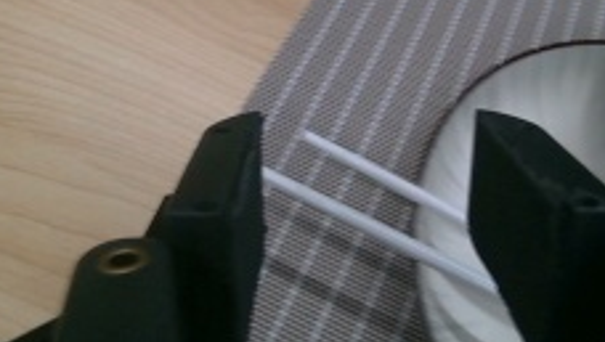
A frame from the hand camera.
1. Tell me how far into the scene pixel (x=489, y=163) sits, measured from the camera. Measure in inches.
I'd say 3.7 inches.
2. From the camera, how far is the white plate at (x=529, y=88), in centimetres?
It's roughly 22.3 centimetres from the lens.
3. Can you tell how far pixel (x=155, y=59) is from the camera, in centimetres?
Around 23.7 centimetres.
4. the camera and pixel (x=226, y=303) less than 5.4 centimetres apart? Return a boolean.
false
